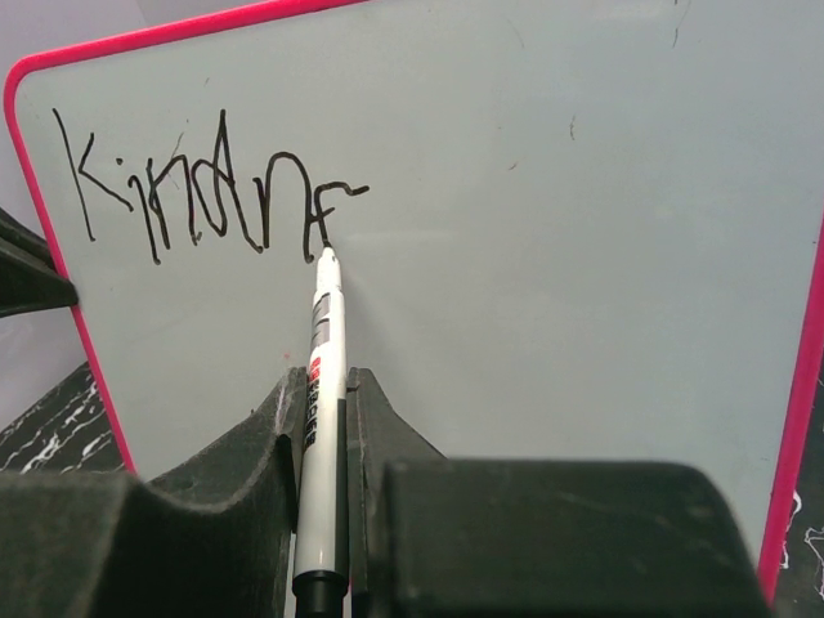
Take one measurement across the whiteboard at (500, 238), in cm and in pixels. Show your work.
Actual span ≈ 29.1 cm
Edge pixels: (30, 180), (812, 277)
Span in pixels = √((812 − 30)² + (277 − 180)²) = 788 px
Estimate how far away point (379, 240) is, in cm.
19.8
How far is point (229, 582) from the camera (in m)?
0.056
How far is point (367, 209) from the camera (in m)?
0.195
